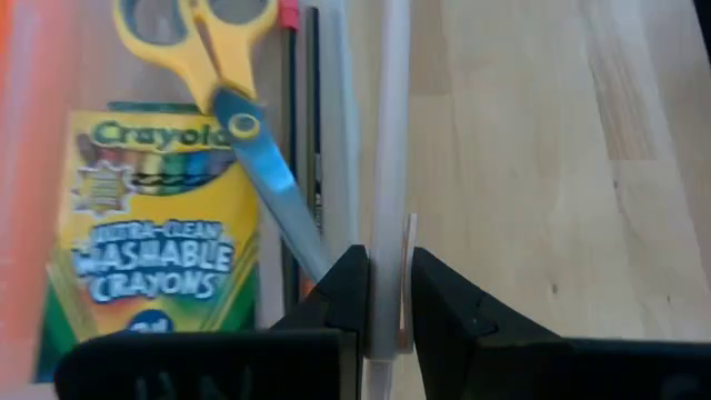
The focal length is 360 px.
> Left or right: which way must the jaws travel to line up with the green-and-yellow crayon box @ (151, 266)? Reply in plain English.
From the hand's current position, the green-and-yellow crayon box @ (151, 266) is to the left.
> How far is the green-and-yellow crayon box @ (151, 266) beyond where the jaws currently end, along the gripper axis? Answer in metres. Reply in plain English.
The approach-axis offset between the TCP and the green-and-yellow crayon box @ (151, 266) is 0.015 m.
